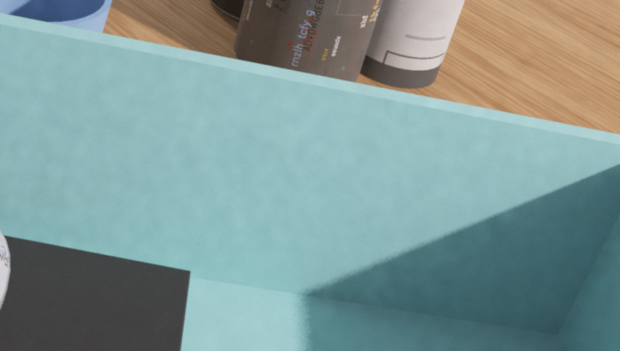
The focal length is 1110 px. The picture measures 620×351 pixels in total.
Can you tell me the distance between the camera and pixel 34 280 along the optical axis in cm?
43.0

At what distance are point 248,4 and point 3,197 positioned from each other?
0.829ft

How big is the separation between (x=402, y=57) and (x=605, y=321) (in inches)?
10.82

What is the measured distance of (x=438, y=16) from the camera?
2.387 feet

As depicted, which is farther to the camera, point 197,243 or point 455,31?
point 455,31

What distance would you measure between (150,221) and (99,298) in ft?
0.289

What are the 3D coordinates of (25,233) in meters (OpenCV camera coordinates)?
(-0.132, 0.027, 0.514)

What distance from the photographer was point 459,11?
743 millimetres

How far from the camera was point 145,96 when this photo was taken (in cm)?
47.6

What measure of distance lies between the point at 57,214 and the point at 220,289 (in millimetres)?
85

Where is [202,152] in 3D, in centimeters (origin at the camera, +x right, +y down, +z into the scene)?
(-4.8, -1.0, 49.4)

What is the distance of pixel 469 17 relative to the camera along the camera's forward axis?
88.2 cm

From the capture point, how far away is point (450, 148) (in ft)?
1.640

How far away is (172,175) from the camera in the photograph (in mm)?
500

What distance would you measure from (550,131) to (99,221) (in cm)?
21.0

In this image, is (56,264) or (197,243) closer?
(56,264)

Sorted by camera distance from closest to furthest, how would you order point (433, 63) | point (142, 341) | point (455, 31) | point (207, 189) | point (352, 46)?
point (142, 341), point (207, 189), point (352, 46), point (433, 63), point (455, 31)

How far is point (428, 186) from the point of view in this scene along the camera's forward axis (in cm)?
51.2

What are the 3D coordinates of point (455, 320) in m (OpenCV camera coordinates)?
(0.074, 0.073, 0.559)

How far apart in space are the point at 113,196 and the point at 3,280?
162mm

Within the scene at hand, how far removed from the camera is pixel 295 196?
511 mm

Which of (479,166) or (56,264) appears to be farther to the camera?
(479,166)

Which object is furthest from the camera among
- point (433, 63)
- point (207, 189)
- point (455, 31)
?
point (455, 31)
